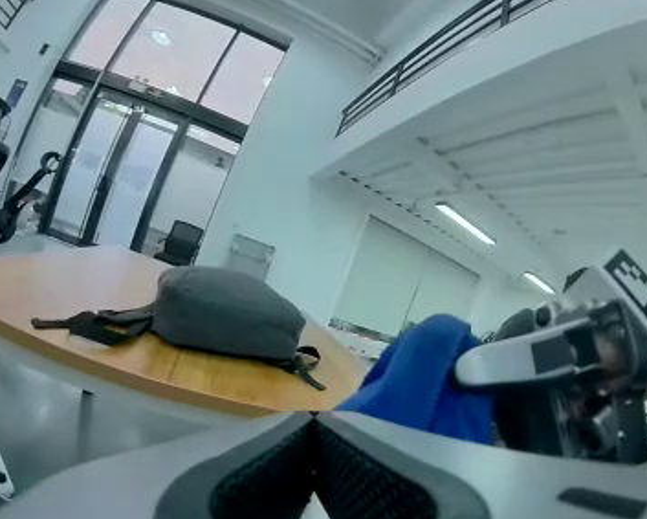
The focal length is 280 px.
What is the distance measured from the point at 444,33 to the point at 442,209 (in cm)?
200.3

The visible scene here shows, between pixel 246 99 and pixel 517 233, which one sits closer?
pixel 517 233

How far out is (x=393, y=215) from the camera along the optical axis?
503.4 cm

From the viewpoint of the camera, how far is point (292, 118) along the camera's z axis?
427.8cm

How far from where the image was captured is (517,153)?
2215mm

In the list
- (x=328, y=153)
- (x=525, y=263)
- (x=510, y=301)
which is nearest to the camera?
(x=328, y=153)

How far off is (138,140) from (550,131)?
517.4 centimetres

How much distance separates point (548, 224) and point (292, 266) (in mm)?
3725

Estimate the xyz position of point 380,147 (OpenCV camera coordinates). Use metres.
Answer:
(0.601, -1.178, 2.798)

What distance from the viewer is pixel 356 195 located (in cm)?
475.1

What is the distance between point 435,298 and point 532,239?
2456 mm

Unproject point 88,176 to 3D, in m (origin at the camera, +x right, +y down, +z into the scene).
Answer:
(-3.653, -1.346, 3.457)

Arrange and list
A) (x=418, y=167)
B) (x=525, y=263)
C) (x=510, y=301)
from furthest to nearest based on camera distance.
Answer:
(x=510, y=301) → (x=525, y=263) → (x=418, y=167)

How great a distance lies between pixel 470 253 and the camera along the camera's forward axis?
18.953 feet

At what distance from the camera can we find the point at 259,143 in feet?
13.551

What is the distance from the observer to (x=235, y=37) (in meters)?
4.065

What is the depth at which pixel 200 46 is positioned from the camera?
389.2cm

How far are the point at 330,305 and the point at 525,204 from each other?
10.697 feet

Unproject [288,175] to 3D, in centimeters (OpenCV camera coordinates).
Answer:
(-54.9, -135.5, 432.1)

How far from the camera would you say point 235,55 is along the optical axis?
4.115 meters

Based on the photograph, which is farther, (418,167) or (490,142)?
(418,167)

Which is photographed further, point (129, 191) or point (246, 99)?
point (246, 99)

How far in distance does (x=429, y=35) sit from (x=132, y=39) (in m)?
4.714
